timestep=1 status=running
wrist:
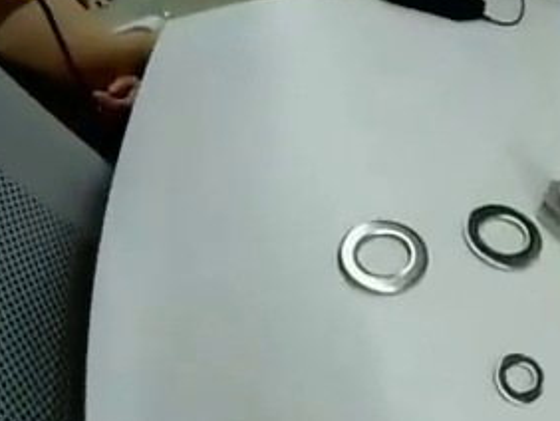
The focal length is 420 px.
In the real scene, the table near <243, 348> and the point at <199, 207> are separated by 0.081 meters, point to point.
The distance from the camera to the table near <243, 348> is 0.148 meters.
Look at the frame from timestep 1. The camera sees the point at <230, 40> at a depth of 0.350 meters.
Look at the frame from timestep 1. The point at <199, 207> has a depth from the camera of 0.205 meters.
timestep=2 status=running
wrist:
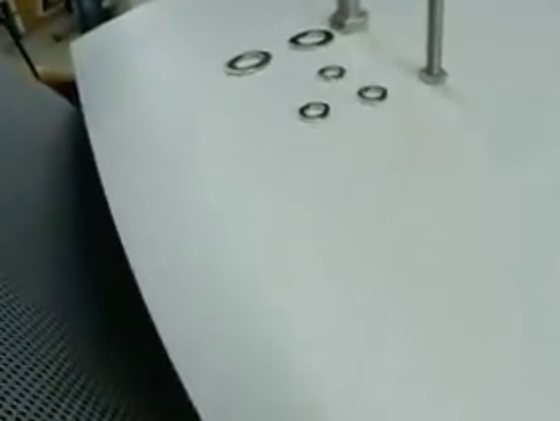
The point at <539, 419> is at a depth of 0.109 meters.
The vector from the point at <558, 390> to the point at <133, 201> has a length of 0.225 meters.
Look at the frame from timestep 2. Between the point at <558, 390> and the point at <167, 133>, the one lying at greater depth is the point at <167, 133>.
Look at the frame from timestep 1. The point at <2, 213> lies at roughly 0.186 meters from the camera.
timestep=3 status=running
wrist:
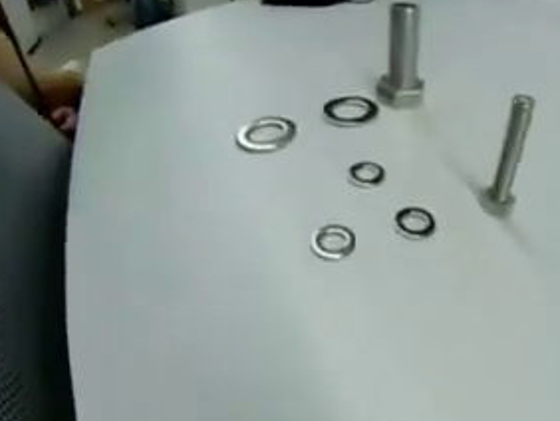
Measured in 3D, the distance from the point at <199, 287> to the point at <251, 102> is 0.158 meters.
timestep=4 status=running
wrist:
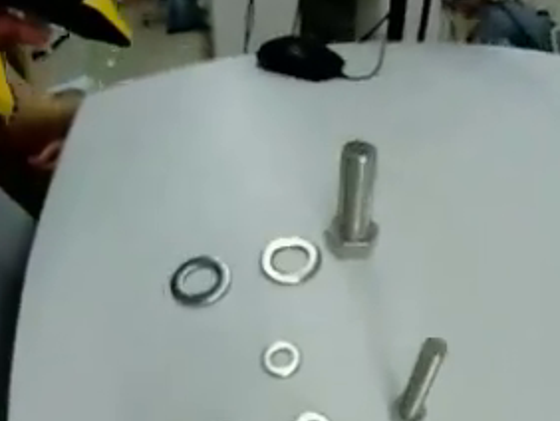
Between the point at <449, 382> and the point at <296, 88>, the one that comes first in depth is the point at <449, 382>.
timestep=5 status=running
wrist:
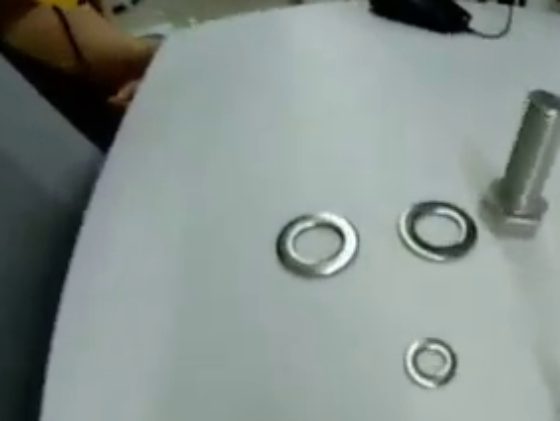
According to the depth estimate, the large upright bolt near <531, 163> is 0.151 meters from the camera.
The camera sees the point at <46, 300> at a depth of 0.229 meters.
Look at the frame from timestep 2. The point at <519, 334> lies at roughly 0.133 meters from the camera.
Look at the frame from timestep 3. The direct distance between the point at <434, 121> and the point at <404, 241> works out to 0.105 meters.
